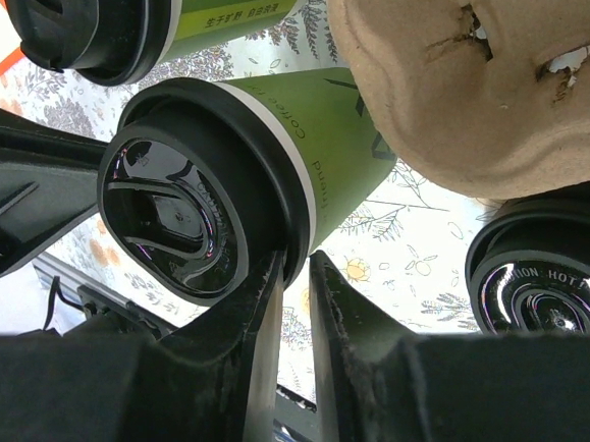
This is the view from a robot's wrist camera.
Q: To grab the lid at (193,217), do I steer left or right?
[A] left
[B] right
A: A
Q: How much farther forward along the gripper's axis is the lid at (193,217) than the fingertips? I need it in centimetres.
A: 1.0 cm
